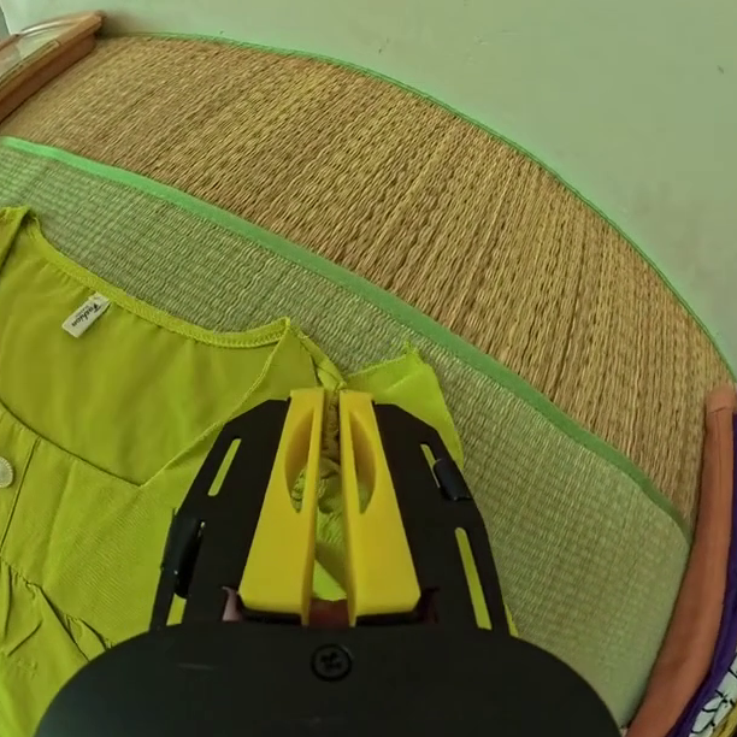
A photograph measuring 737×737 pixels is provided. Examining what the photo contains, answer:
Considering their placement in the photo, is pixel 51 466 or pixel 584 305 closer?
pixel 51 466

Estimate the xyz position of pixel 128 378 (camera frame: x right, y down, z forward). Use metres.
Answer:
(-0.177, 0.004, 0.211)

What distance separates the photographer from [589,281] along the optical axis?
0.353 metres

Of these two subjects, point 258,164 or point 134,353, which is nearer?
point 134,353

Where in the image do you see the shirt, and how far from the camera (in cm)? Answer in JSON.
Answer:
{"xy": [88, 489], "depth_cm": 18.1}

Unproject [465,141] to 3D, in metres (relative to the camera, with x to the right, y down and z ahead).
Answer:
(0.128, -0.288, 0.374)

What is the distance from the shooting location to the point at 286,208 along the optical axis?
0.289 metres

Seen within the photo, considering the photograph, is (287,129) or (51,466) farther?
(287,129)

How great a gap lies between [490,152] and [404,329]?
0.299 m

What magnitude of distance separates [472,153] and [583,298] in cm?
21.6

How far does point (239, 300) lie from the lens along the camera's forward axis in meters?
0.251

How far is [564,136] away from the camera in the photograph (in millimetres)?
365

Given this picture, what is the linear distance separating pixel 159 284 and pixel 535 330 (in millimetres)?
339

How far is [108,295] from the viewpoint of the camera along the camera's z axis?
0.224 meters

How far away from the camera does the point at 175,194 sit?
26.8cm

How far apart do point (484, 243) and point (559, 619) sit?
365 millimetres

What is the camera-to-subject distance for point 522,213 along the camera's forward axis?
0.353 metres

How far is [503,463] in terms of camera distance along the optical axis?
26.1cm
